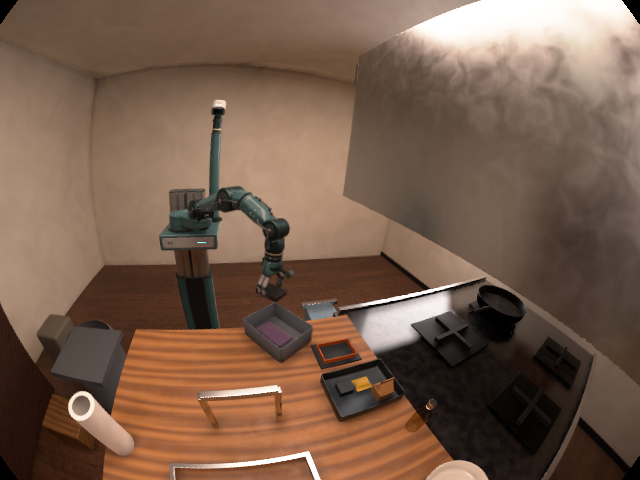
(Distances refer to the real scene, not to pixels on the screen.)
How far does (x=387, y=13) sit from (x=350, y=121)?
2.045m

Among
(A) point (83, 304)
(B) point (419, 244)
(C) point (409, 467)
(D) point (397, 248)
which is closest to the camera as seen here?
(C) point (409, 467)

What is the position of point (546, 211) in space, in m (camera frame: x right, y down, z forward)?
(0.385, -0.048, 0.259)

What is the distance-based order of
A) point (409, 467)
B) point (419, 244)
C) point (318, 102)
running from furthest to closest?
1. point (419, 244)
2. point (318, 102)
3. point (409, 467)

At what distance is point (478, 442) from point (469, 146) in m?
0.904

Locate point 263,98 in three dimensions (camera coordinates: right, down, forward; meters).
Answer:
(-0.736, -1.843, 2.581)

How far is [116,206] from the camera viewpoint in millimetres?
2348

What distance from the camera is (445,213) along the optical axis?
1.617 ft

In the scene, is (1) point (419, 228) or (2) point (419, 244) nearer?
(1) point (419, 228)

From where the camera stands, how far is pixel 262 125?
8.931ft

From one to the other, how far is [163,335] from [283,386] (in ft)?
1.776

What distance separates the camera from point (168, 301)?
219.8 cm

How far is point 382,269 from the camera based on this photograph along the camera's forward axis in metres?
3.638

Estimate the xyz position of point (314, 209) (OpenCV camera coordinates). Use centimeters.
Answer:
(-8.1, -45.2, 342.3)

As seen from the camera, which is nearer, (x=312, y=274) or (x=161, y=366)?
(x=161, y=366)

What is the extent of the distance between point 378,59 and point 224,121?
8.218 feet

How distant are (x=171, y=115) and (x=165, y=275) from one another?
2122 millimetres

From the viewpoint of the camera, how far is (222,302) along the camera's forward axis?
239.1 centimetres

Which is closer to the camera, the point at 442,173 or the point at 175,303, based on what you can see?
the point at 442,173

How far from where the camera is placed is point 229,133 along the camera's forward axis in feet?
8.586

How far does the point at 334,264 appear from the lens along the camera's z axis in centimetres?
363.7

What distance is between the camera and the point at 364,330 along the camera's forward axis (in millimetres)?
1009

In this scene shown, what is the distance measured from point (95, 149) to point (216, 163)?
112.16 inches
